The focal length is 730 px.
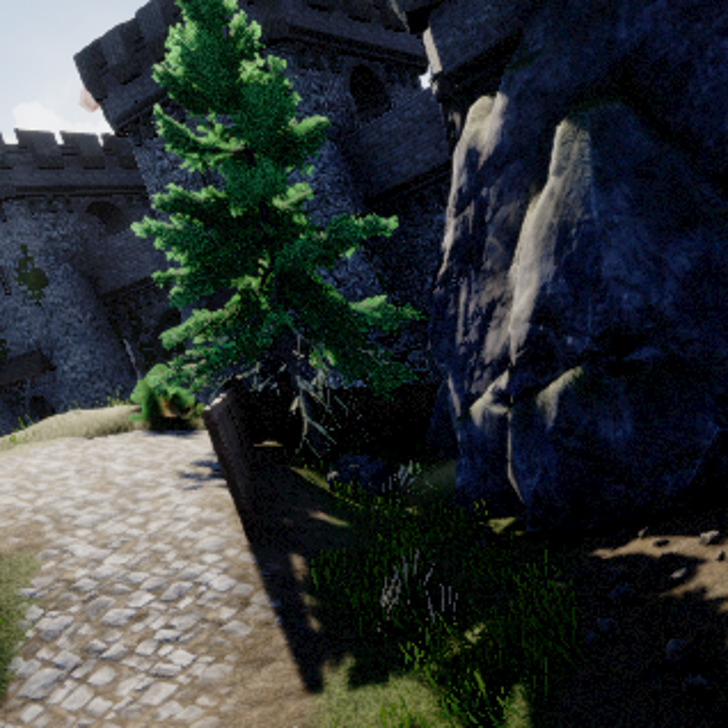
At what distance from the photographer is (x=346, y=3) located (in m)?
33.7

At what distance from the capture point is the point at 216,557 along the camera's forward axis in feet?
33.9

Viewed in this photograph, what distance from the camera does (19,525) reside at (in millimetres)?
12566

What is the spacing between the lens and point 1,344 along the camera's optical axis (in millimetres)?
47860

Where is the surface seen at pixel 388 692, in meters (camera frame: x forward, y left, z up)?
(7.04, -0.25, -3.32)

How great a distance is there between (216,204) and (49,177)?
32.2 m

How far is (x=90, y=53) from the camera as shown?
3640cm

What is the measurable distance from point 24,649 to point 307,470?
6742mm

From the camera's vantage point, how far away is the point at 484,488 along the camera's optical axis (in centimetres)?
1259

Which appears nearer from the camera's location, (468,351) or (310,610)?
(310,610)

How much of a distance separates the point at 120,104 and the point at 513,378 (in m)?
29.5

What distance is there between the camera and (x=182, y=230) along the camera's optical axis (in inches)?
582

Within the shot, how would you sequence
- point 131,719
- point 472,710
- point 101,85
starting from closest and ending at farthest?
point 472,710
point 131,719
point 101,85

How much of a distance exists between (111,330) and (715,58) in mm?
39105

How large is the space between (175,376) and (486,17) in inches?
387

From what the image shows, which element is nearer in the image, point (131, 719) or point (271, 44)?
point (131, 719)

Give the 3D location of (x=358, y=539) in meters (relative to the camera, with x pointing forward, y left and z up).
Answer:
(11.24, 0.04, -2.75)

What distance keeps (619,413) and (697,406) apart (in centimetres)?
107

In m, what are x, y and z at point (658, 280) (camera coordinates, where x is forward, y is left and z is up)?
(10.13, -4.20, 1.17)

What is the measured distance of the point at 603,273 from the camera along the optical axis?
10.4 metres

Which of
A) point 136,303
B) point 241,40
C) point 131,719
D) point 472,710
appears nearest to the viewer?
point 472,710

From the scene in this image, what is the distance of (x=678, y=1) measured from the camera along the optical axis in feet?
39.3

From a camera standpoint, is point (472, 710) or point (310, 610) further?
point (310, 610)
